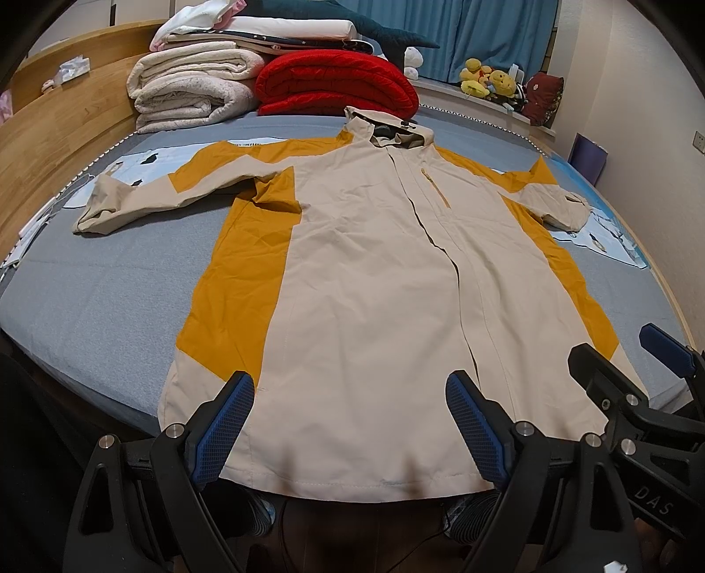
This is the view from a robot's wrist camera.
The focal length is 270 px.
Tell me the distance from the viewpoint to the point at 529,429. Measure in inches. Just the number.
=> 2.6
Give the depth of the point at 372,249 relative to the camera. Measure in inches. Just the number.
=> 13.5
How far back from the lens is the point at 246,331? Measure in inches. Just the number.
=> 10.2
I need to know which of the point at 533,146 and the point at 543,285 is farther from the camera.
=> point at 533,146
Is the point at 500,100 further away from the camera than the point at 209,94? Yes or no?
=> Yes.
